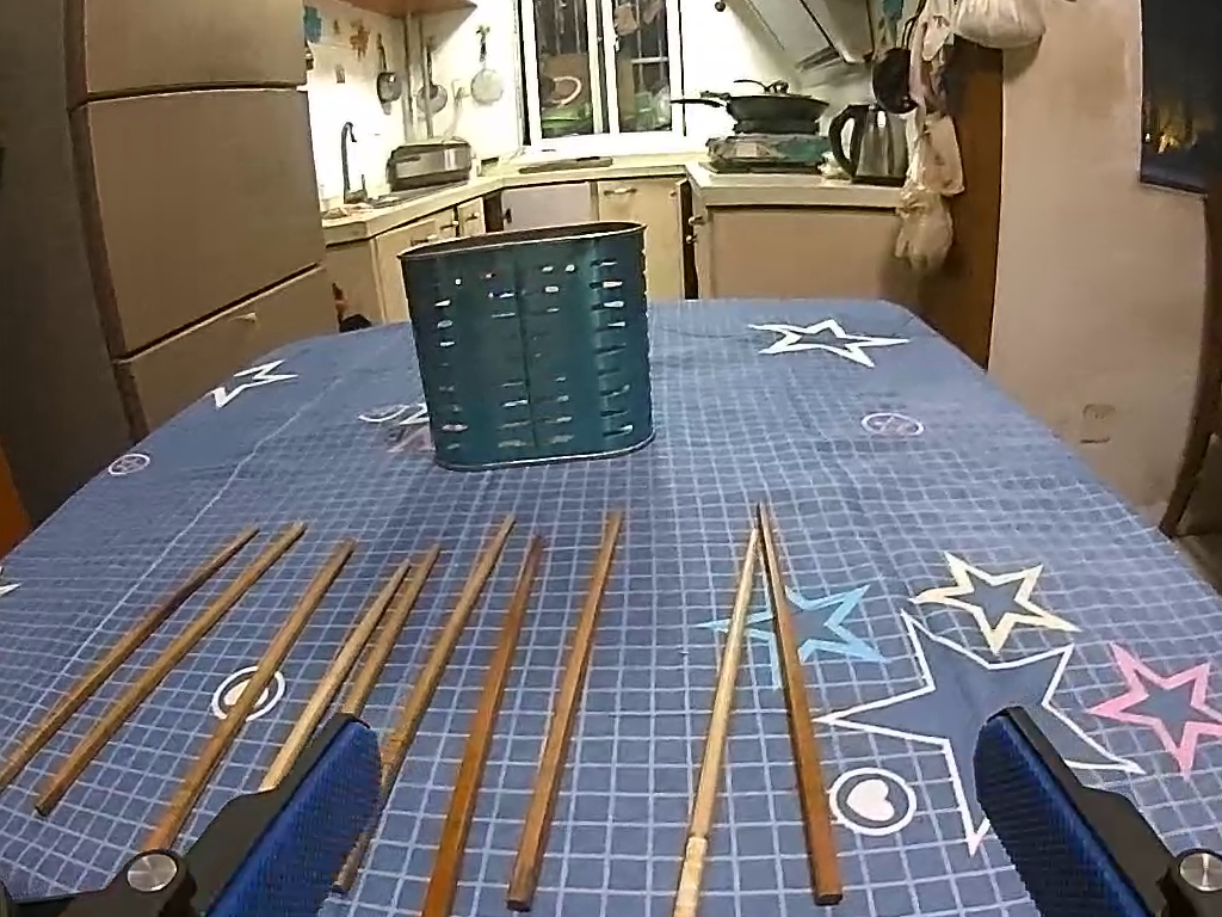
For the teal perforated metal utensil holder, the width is 146 mm.
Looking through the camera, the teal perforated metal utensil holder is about 429 mm away.
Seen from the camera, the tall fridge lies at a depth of 690 mm.
